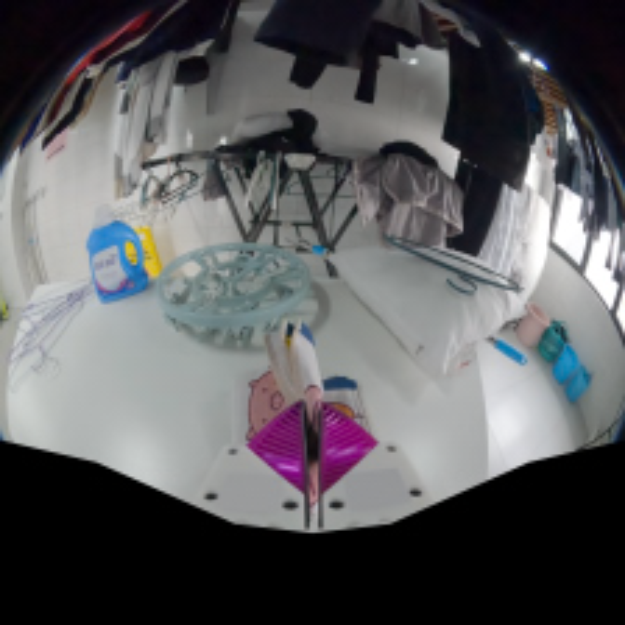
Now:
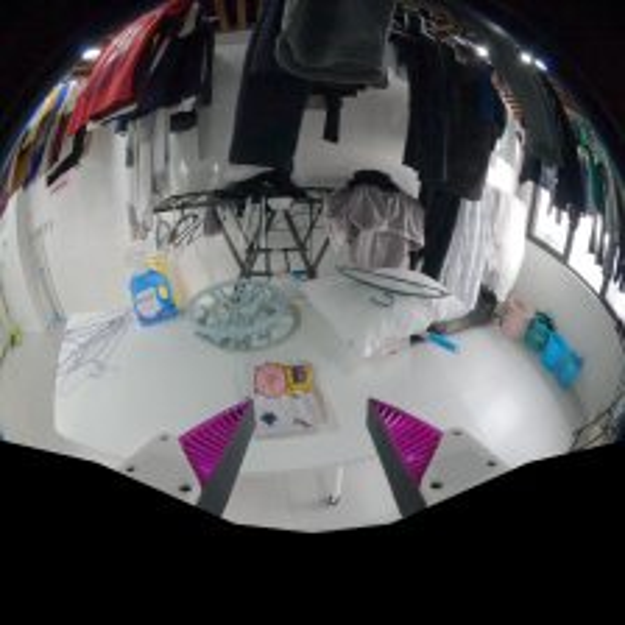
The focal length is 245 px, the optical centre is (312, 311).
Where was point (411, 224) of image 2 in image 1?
[450, 205]
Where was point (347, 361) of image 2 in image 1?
[406, 376]
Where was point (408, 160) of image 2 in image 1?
[447, 136]
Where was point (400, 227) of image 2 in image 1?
[439, 206]
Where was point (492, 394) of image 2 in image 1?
[509, 405]
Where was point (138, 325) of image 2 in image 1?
[96, 300]
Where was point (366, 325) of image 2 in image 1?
[447, 321]
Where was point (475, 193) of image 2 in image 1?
[518, 182]
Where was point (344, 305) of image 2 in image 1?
[407, 287]
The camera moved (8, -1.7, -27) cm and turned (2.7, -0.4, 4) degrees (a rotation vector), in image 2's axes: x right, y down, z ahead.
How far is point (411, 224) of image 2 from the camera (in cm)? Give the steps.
Same point in image 1: (450, 205)
Lens distortion: too large to triangulate
Depth by eye ≈ 125.4 cm
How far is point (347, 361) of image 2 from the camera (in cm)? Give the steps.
Same point in image 1: (406, 376)
Lens distortion: too large to triangulate
Depth by eye ≈ 65.6 cm
